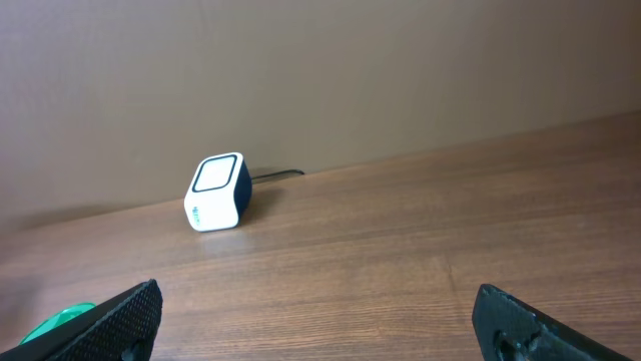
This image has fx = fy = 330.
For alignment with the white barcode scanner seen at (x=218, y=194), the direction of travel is left.
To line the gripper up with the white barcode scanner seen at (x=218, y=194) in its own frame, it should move 158 millimeters to the left and 162 millimeters down.
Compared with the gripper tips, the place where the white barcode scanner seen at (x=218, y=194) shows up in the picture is higher.
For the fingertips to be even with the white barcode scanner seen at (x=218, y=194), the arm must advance 382 millimeters.
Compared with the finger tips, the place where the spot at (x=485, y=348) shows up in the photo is lower.
